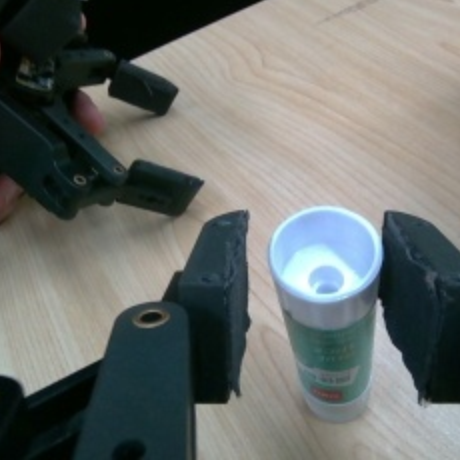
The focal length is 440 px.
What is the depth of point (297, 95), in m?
0.292
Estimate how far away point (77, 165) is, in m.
0.194
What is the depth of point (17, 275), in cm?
22.8
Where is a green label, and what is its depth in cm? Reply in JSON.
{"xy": [327, 345], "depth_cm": 9.5}
